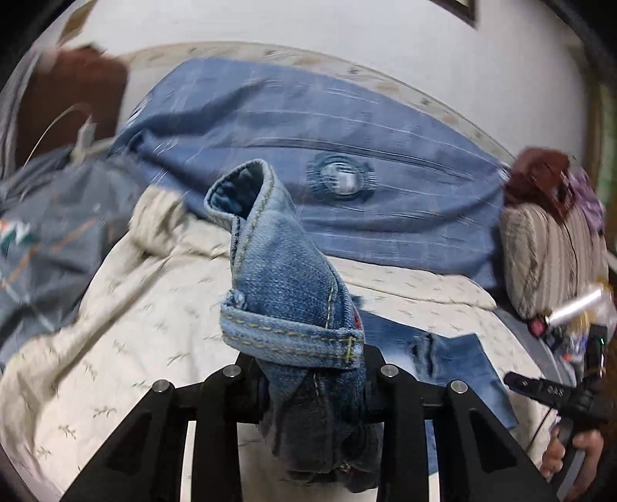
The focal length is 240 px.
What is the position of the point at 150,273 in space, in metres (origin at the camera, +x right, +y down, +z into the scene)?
(-0.224, 0.011, 0.286)

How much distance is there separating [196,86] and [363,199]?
1.590 ft

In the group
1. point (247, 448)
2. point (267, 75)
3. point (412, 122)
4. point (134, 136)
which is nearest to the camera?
point (247, 448)

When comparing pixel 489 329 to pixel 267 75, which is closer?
pixel 489 329

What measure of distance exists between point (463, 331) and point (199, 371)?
41.7cm

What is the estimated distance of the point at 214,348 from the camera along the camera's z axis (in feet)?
0.76

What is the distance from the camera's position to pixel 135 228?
290 mm

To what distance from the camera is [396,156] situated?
502mm

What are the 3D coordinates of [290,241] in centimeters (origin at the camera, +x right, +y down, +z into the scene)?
(-0.6, -0.8, 7.7)

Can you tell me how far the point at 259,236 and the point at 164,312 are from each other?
0.25 m

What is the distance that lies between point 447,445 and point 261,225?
94mm

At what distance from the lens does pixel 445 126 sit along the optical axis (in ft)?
1.74

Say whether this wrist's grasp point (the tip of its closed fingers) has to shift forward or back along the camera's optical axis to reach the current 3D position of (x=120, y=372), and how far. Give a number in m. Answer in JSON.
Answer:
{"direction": "forward", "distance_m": 0.033}

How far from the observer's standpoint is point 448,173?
20.51 inches

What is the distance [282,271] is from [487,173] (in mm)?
785

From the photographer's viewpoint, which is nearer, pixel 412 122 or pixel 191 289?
pixel 191 289

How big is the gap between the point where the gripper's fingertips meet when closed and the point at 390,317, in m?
0.26

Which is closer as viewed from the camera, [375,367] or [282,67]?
[375,367]

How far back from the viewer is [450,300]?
427mm

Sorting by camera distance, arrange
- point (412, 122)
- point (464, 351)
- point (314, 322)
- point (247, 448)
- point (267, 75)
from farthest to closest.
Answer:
point (412, 122) → point (267, 75) → point (464, 351) → point (247, 448) → point (314, 322)

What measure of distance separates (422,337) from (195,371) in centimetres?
29.0

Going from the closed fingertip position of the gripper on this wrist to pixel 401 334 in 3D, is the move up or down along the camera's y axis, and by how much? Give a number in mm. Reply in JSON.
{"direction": "down", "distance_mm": 60}

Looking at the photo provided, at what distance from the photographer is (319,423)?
68 millimetres

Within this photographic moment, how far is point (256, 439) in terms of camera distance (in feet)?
0.51

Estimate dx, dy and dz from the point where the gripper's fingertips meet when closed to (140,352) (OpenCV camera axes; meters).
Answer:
(-0.175, 0.057, 0.062)

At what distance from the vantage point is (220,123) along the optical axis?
17.28 inches

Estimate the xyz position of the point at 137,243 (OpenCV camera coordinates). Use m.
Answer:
(-0.262, -0.034, 0.297)
